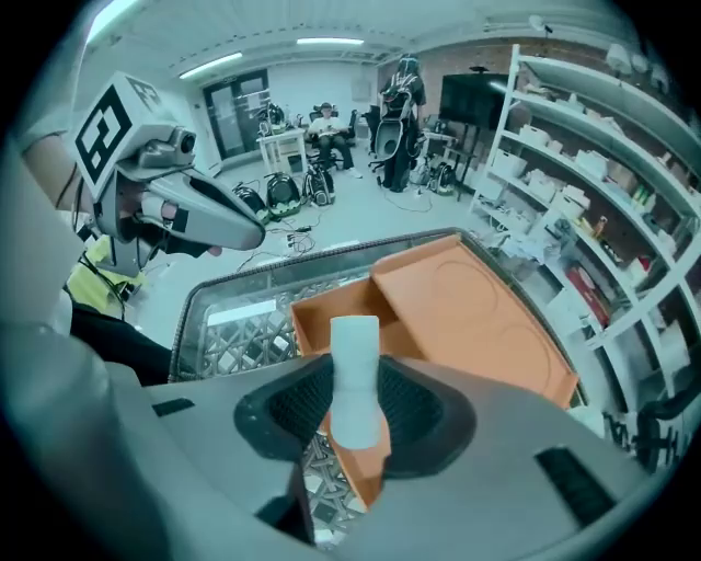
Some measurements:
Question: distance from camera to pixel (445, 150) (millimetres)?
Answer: 2281 millimetres, roughly.

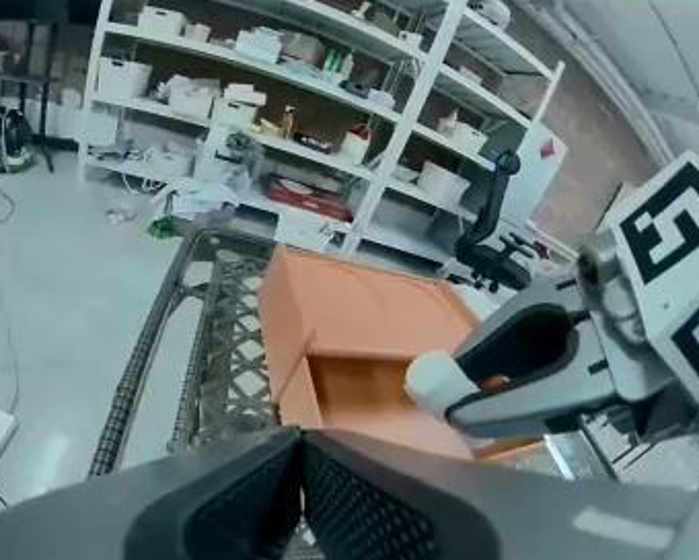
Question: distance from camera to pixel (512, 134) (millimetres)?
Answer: 2307 millimetres, roughly.

